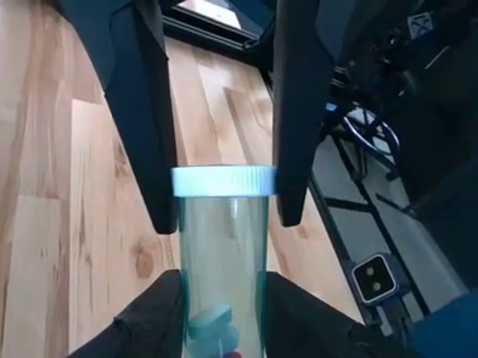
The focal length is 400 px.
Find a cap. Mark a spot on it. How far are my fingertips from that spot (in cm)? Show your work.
Where the fingertips would meet: at (228, 291), depth ≈ 11.0 cm
Cap: at (202, 182), depth ≈ 9.1 cm
Ahead = object depth - fingertip depth = 9.1 - 11.0 = -1.9 cm
Right of the fingertips ≈ -0.8 cm
Down from the fingertips ≈ -2.8 cm
Straight-line distance = √(ahead² + right² + down²) = √((-1.9)² + (-0.8)² + (-2.8)²) = 3.5 cm
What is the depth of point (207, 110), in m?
0.542
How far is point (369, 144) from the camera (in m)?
2.505
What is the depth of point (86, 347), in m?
0.065
